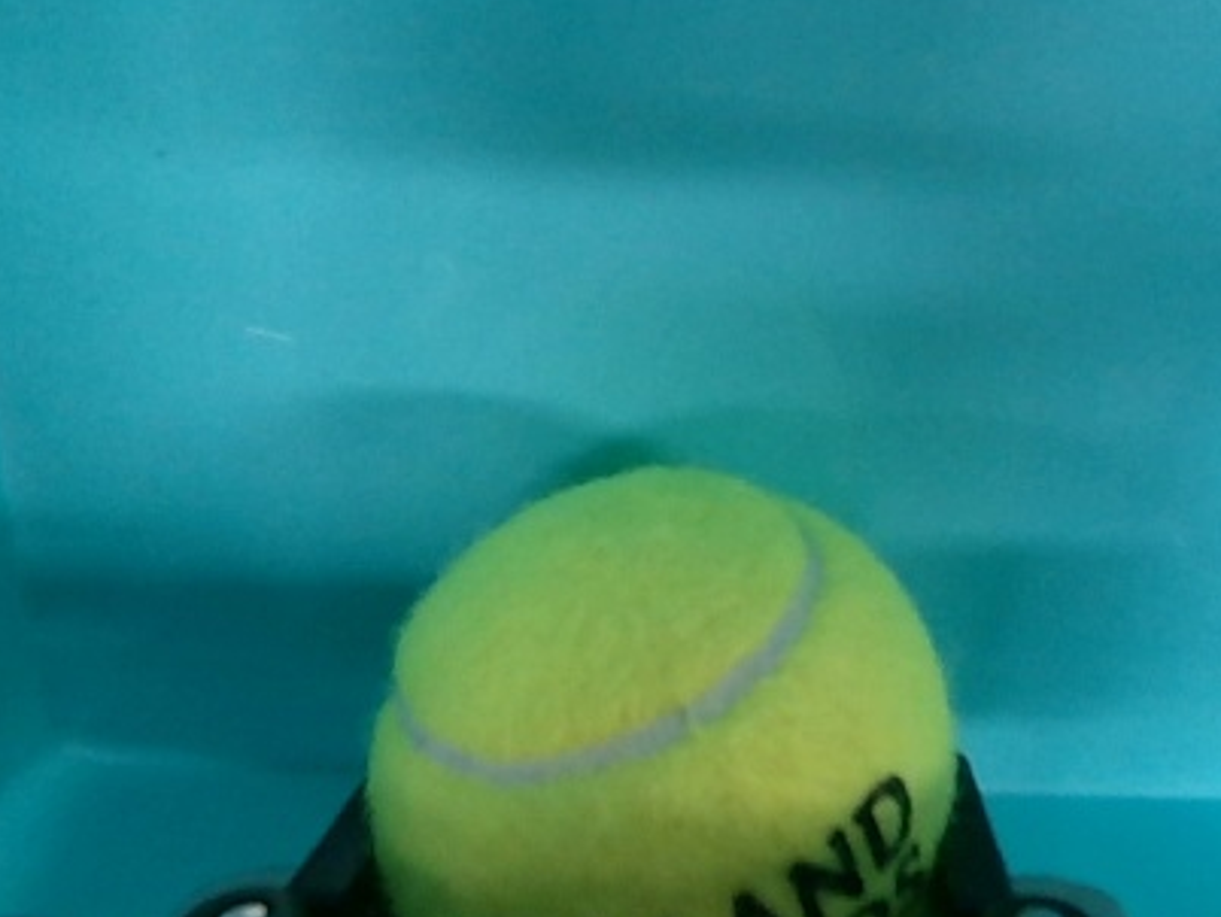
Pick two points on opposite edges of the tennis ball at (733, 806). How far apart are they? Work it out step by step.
True span ≈ 6.0 cm
Edges: (390, 700), (926, 866)
Apparent span = √((926 - 390)² + (866 - 700)²) = 561 px
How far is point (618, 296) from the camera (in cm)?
15.6
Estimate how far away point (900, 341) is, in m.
0.163
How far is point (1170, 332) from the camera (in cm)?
16.7
